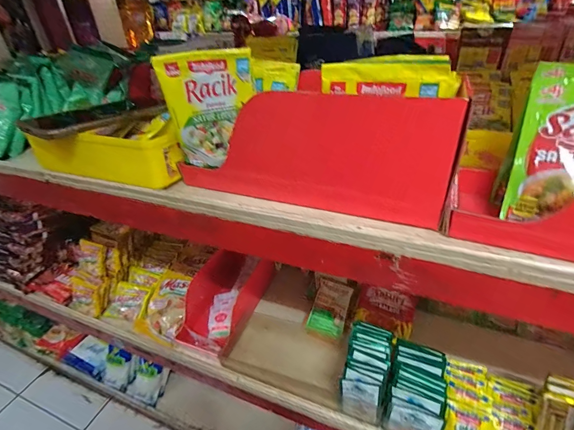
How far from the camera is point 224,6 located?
1.770 m

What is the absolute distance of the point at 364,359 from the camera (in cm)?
52.1

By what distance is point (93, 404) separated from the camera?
106.3 centimetres

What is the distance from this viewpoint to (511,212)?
0.288 meters

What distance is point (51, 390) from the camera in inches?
43.93

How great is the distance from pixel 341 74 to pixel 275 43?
37.0 centimetres

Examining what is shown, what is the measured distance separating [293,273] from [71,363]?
2.576 feet

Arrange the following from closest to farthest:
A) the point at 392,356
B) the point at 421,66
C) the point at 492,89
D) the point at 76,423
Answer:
1. the point at 421,66
2. the point at 492,89
3. the point at 392,356
4. the point at 76,423

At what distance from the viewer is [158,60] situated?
0.310 metres

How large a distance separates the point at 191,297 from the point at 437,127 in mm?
602

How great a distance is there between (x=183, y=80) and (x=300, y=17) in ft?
5.310

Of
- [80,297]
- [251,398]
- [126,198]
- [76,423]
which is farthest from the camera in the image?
[76,423]

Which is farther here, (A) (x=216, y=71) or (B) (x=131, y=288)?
(B) (x=131, y=288)

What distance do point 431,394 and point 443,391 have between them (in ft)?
0.068

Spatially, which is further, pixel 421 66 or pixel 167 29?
pixel 167 29

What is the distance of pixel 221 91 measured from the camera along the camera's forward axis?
32.9 centimetres

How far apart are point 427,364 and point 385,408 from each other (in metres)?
0.104

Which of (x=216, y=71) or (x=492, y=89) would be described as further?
(x=492, y=89)

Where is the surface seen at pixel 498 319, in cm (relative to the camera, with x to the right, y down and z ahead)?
(43.9, 21.5, 64.0)

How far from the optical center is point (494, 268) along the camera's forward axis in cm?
26.0

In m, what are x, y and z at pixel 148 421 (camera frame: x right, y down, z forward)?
(-0.419, 0.630, 1.017)

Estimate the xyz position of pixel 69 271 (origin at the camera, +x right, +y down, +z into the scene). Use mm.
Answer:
(-549, 143, 836)

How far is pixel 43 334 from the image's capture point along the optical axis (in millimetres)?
1112
